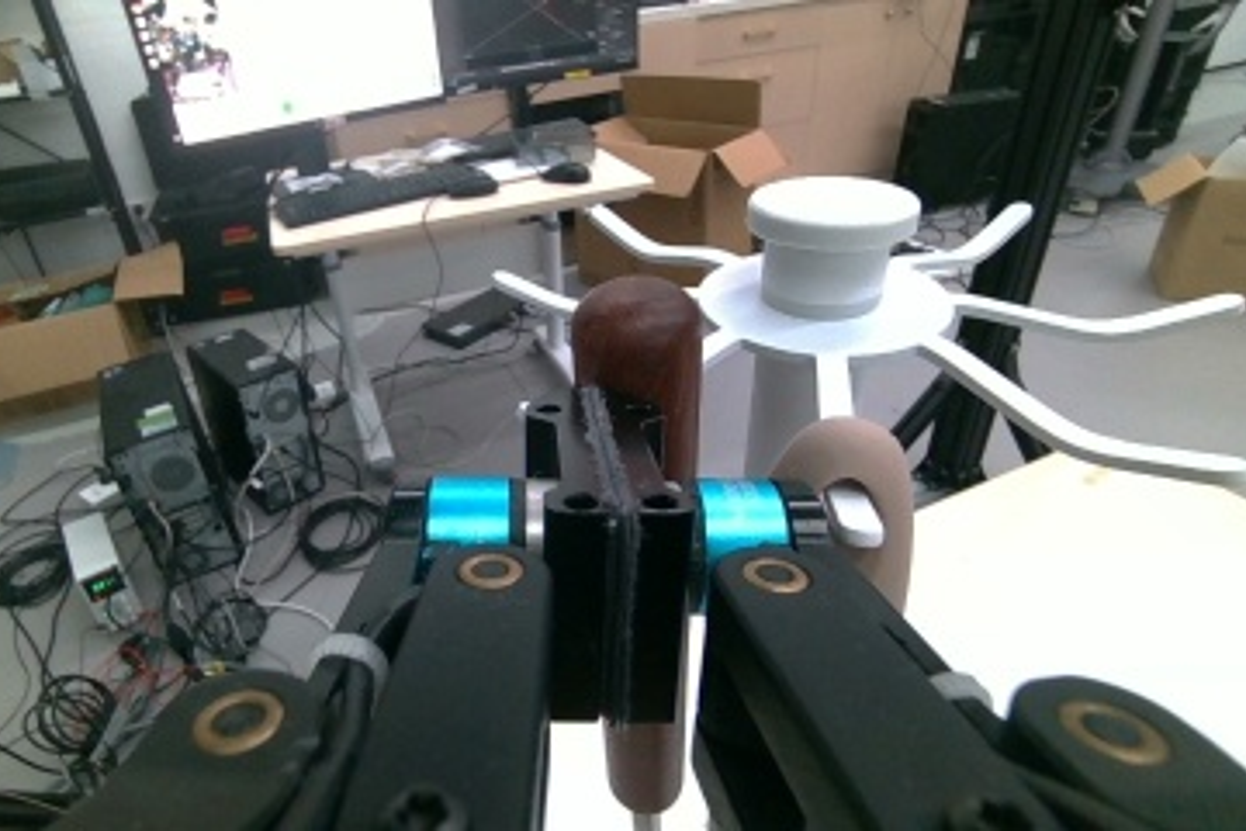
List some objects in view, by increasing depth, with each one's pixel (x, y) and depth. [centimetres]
- white power supply: [98, 576]; 142.4 cm
- computer monitor: [223, 70]; 147.6 cm
- black computer tower: [171, 479]; 148.0 cm
- black computer tower: [254, 399]; 160.5 cm
- white desk: [614, 178]; 162.4 cm
- black keyboard: [365, 192]; 162.6 cm
- black computer mouse: [569, 171]; 162.7 cm
- cardboard box: [700, 140]; 237.2 cm
- black computer tower: [953, 150]; 291.1 cm

